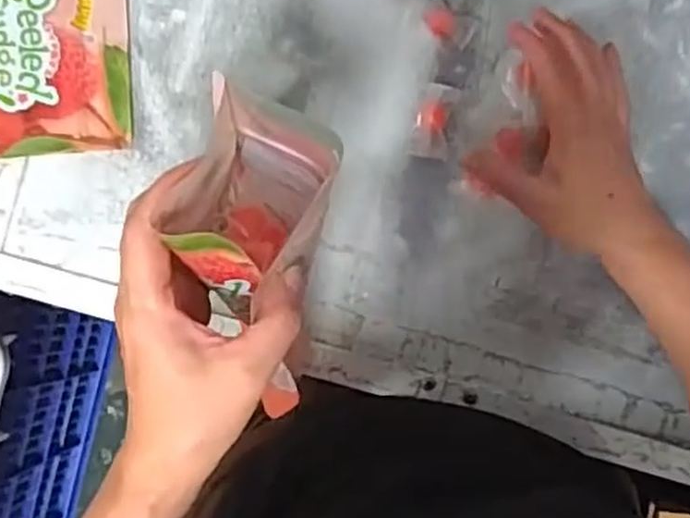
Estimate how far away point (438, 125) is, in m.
0.521
